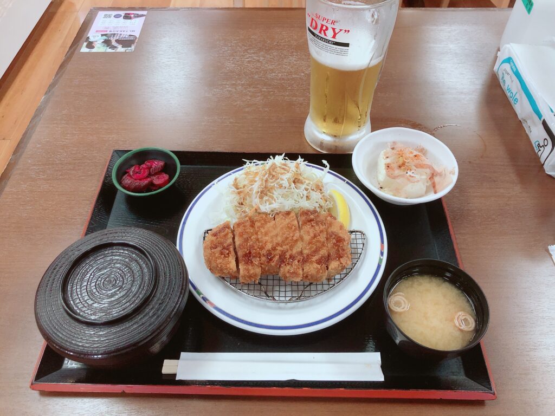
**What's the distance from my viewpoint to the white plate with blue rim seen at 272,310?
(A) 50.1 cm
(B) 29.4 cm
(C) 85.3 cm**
(A) 50.1 cm

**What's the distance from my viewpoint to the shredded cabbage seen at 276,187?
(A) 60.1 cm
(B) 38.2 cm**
(A) 60.1 cm

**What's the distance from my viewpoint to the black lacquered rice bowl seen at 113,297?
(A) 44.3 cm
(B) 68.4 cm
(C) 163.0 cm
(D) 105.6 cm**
(A) 44.3 cm

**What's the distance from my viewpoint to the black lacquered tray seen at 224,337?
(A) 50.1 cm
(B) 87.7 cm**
(A) 50.1 cm

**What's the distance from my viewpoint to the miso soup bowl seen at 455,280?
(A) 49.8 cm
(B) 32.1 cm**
(A) 49.8 cm

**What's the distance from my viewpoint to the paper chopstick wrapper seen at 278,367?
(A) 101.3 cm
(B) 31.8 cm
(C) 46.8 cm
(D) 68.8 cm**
(C) 46.8 cm

